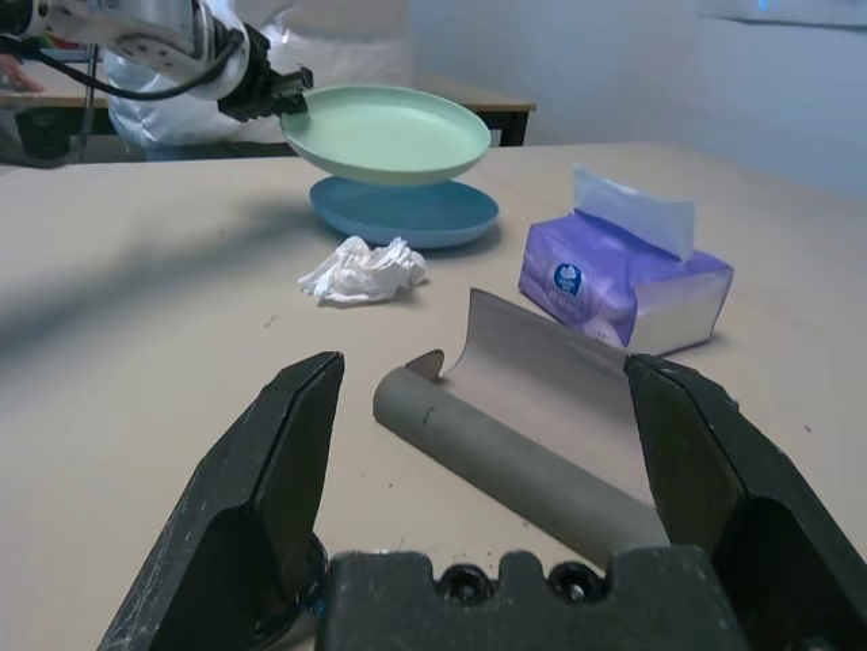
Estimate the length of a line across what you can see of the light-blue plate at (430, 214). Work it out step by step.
Physical span ≈ 17.5 cm
Opposite edges: (314, 211), (498, 217)
Span in pixels = sqrt((498 - 314)^2 + (217 - 211)^2) = 184 px
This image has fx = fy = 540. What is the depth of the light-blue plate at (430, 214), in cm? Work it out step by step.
Distance from the camera = focal length * physical span / span in pixels = 540 * 17.5 / 184 = 51.4 cm
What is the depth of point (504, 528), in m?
0.232
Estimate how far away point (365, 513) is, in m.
0.229
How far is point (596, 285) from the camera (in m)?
0.354
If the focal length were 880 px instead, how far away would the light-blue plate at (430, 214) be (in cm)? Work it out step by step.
Distance from the camera = focal length * physical span / span in pixels = 880 * 17.5 / 184 = 83.7 cm
